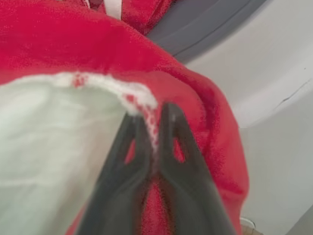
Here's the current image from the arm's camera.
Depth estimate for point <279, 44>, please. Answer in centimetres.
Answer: Along the camera's viewing axis, point <279, 44> is 27.1 cm out.
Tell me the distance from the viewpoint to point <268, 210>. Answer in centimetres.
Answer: From the lens, point <268, 210> is about 45.1 cm away.
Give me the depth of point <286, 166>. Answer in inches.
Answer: The z-distance from the camera to point <286, 166> is 14.9 in.
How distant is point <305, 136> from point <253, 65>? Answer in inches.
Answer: The Euclidean distance from point <253, 65> to point <305, 136> measures 4.1 in.
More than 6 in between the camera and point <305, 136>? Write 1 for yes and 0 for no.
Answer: 1
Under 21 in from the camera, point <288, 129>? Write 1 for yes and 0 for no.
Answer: 1
